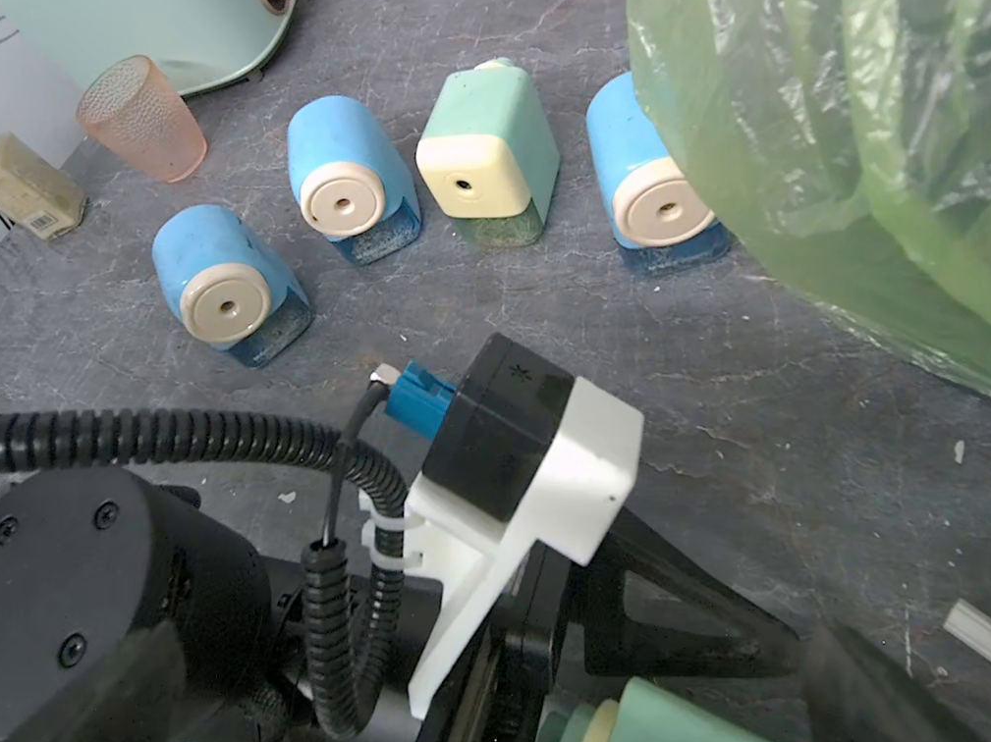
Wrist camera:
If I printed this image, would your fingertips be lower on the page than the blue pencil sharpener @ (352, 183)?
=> yes
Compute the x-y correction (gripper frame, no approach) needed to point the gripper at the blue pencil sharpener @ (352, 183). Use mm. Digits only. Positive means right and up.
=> -83, -30
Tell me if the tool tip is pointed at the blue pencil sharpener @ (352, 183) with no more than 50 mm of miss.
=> no
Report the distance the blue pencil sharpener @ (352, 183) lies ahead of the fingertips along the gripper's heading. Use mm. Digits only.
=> 294
